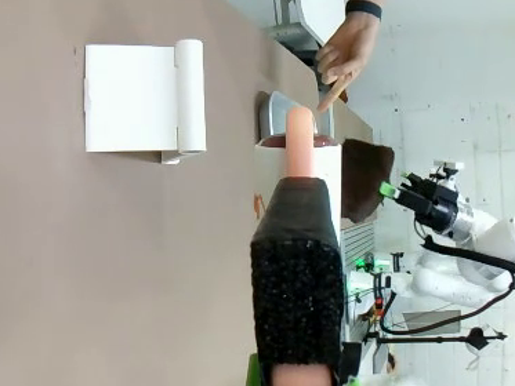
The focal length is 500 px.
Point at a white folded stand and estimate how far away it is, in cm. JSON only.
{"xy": [145, 99], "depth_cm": 45.2}
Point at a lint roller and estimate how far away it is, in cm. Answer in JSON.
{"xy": [297, 281], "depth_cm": 9.2}
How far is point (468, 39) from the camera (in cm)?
359.4
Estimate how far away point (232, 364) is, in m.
0.704
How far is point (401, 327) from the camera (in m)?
2.814
